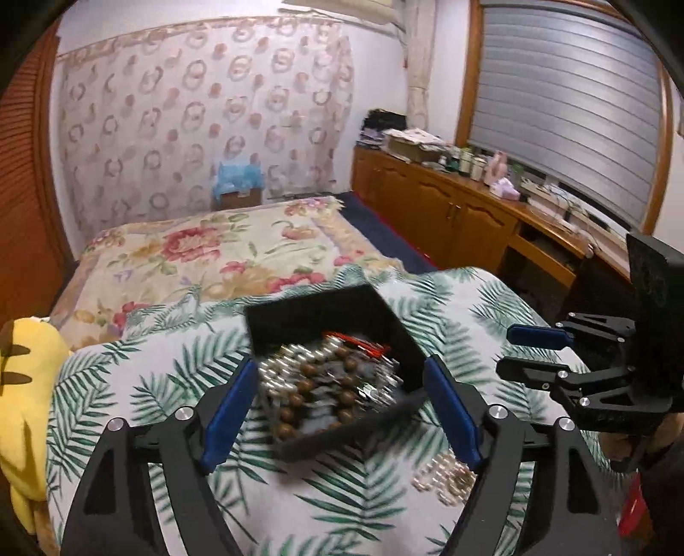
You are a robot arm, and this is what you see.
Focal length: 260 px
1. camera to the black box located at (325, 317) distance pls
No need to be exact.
About 258 millimetres
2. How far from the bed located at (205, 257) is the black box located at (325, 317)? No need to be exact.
About 794 millimetres
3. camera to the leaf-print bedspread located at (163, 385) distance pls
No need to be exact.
About 198 millimetres
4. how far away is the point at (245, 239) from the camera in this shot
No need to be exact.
About 999 millimetres
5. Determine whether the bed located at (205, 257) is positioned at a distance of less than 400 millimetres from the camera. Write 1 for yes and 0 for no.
0
